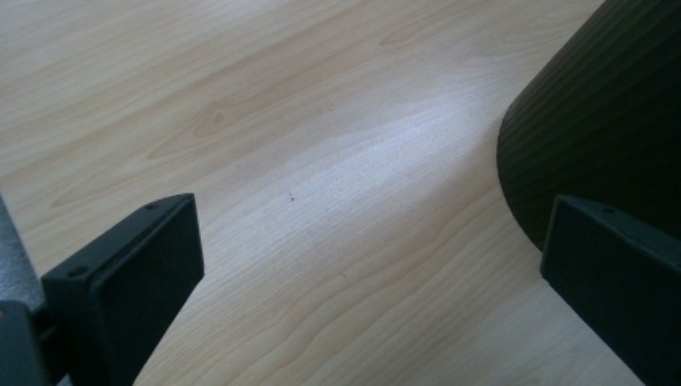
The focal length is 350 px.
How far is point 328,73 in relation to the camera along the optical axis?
301 millimetres

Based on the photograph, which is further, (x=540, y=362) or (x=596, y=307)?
(x=540, y=362)

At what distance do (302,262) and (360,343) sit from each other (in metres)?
0.071

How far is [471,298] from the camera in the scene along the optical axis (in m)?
0.260

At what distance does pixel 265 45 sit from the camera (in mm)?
304

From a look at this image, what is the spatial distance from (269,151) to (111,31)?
0.179m

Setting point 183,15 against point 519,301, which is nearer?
point 519,301

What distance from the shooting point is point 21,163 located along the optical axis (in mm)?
266

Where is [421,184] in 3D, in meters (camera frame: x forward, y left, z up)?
(0.281, -0.065, 0.007)

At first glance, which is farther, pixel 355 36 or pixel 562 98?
pixel 355 36

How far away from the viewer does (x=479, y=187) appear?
11.12 inches

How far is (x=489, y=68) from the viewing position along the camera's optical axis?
0.312 m

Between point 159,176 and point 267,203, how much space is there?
0.285 feet

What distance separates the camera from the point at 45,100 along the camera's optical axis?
281 millimetres

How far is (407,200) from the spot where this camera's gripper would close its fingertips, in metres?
0.169

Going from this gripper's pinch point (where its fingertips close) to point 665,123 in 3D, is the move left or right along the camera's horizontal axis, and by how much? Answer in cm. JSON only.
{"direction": "right", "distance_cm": 13.4}

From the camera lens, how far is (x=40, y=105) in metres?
0.279

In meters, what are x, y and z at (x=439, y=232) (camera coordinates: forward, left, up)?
(0.272, -0.077, -0.031)

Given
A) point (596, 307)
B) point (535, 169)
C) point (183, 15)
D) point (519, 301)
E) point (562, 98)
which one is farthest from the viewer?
point (183, 15)

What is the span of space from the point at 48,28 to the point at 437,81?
33.9cm

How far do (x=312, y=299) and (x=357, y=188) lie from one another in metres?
0.091

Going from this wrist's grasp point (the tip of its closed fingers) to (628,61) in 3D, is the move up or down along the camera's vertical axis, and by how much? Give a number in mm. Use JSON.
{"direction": "up", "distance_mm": 70}

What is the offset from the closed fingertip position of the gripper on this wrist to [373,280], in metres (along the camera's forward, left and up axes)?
(0.146, -0.015, -0.058)

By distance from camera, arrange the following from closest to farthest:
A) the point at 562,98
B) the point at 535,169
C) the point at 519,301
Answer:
1. the point at 562,98
2. the point at 535,169
3. the point at 519,301

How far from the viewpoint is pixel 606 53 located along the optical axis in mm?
180

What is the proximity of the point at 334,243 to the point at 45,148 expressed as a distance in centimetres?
23.8

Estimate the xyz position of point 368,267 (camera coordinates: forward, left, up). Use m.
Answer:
(0.262, -0.021, -0.056)
